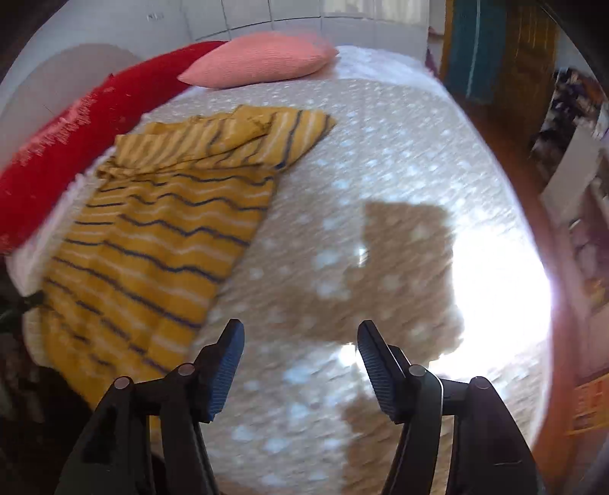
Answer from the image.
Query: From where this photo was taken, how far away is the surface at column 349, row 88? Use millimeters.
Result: 420 mm
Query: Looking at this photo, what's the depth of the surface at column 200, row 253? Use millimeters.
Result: 203 mm
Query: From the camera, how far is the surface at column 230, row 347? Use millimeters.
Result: 92 mm
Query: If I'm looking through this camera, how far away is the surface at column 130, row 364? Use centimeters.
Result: 15.4 cm
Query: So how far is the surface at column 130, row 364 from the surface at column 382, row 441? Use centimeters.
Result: 21.6 cm
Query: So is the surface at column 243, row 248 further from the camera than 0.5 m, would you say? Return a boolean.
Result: false
